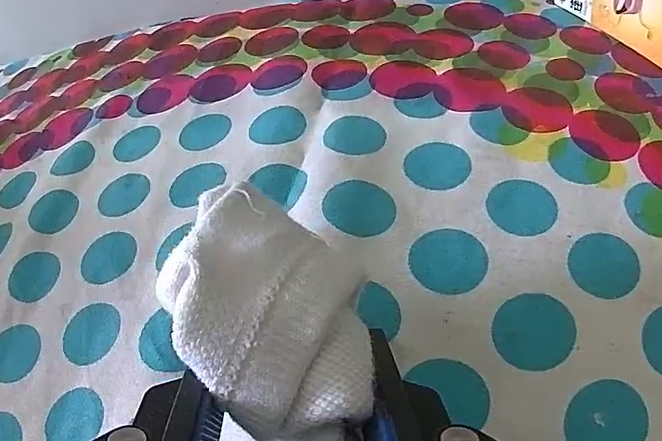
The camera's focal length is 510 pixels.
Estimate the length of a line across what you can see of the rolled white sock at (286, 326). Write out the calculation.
Real size ≈ 4.3 cm
Opposite edges: (223, 408), (347, 249)
Apparent size = √((347 − 223)² + (408 − 249)²) = 202 px
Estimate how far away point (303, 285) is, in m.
0.101
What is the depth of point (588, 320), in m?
0.124
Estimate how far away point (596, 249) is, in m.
0.138
